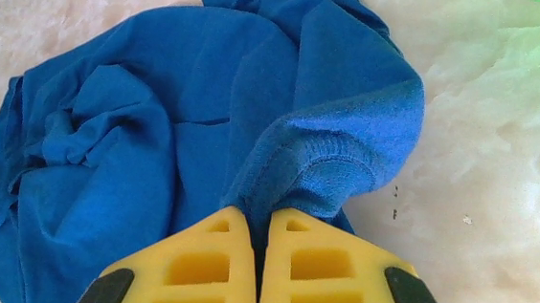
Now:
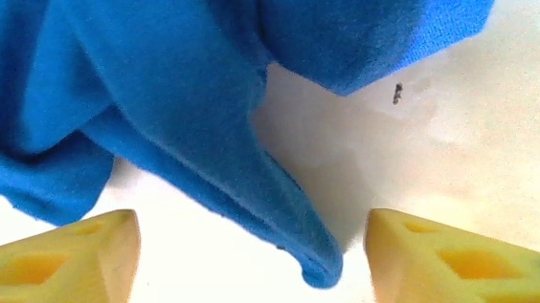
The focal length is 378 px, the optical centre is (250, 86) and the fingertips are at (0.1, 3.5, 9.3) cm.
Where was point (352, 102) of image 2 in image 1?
[373, 219]
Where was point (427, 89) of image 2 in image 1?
[408, 211]
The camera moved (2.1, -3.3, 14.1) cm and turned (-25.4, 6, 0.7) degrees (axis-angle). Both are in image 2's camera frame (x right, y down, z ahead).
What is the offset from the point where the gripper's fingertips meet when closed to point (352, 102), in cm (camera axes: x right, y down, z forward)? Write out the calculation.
Match in image 1: (373, 219)
Lens distortion: small
Corrected for the turn = (373, 219) rotated by (25.4, -6, -0.7) degrees = (326, 44)
Disparity in y = 44 - 102 = -58 px
Pixels from centre = 44 - 86 = -42 px
Depth = (focal length · move down - pixels from centre · move ahead) / disparity = (378 · (-3.3) - (-42) · 14.1) / (-58) = (-1247.4 - (-592.2)) / (-58) = -655.2 / (-58) = 11.3 cm
Right of the camera = (x - centre x) · depth / focal length = (352 - 250) · 11.3 / 378 = 3.0 cm
Down from the camera = (y - centre y) · depth / focal length = (102 - 86) · 11.3 / 378 = 0.5 cm
Offset = (right, down, depth) - fingertips = (3.0, 0.5, 11.3) - (0.1, 3.5, 9.3) = (2.9, -3.0, 2.0) cm
Would closing now pinch that exact spot? no
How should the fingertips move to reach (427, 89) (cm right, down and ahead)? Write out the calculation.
Match in image 1: (408, 211)
Lens distortion: small
Corrected for the turn = (408, 211) rotated by (25.4, -6, -0.7) degrees = (358, 36)
Disparity in x = 358 - 427 = -69 px
Pixels from centre = 358 - 250 = 108 px
Depth = (focal length · move right - pixels from centre · move ahead) / disparity = (378 · 2.1 - 108 · 14.1) / (-69) = (793.8 - 1522.8) / (-69) = -729 / (-69) = 10.6 cm
Right of the camera = (x - centre x) · depth / focal length = (427 - 250) · 10.6 / 378 = 5.0 cm
Down from the camera = (y - centre y) · depth / focal length = (89 - 86) · 10.6 / 378 = 0.1 cm
Offset = (right, down, depth) - fingertips = (5.0, 0.1, 10.6) - (0.1, 3.5, 9.3) = (4.9, -3.4, 1.3) cm
Would closing now pinch that exact spot? no
